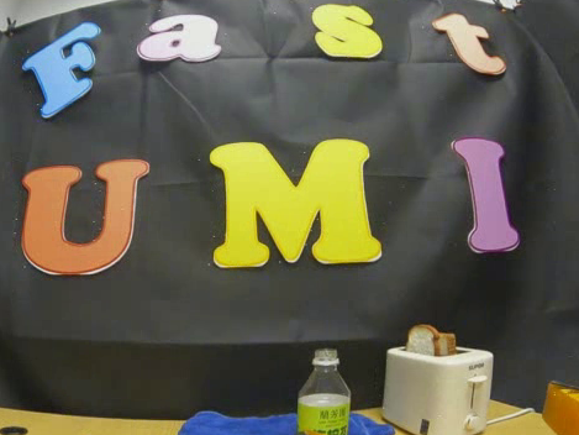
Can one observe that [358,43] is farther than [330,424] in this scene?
Yes

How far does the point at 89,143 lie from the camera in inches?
33.54

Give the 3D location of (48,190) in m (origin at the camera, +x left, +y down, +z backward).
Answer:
(0.546, -0.090, -0.790)

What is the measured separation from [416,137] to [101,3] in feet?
3.607

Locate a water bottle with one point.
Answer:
(322, 405)

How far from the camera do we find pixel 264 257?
2.539 ft

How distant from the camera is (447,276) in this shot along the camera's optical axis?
0.776 metres

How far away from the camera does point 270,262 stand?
77.1cm

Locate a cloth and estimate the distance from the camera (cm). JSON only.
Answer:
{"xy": [252, 431], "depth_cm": 54.8}

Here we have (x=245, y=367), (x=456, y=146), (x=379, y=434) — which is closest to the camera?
(x=379, y=434)

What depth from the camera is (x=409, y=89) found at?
0.923 m

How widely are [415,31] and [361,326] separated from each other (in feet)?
3.109

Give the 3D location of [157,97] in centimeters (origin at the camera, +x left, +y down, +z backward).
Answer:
(30.9, -35.4, -91.4)

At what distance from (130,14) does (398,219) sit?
101.7cm

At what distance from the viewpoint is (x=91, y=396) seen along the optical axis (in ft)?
2.113

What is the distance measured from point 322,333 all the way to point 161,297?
0.327 meters

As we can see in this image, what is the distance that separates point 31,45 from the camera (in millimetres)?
928

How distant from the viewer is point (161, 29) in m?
0.997

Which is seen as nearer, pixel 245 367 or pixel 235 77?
pixel 245 367

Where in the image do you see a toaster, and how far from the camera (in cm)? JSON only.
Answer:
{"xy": [437, 392], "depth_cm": 50.3}
